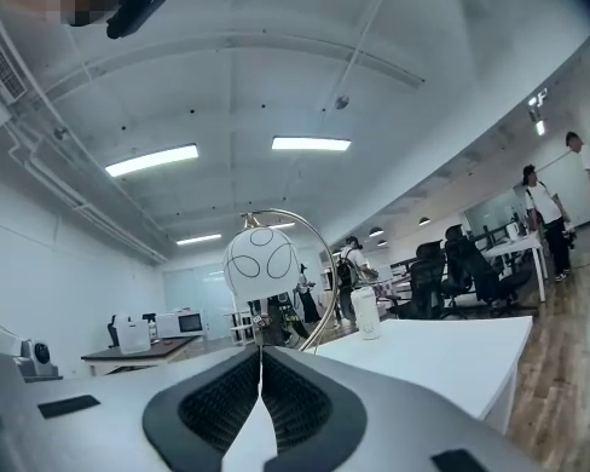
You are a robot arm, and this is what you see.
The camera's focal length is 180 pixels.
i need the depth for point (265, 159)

357 centimetres

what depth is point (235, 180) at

391 centimetres

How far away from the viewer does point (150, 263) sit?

424 centimetres

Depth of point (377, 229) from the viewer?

541 centimetres

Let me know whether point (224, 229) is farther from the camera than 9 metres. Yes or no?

No

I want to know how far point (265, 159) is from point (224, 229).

279 centimetres

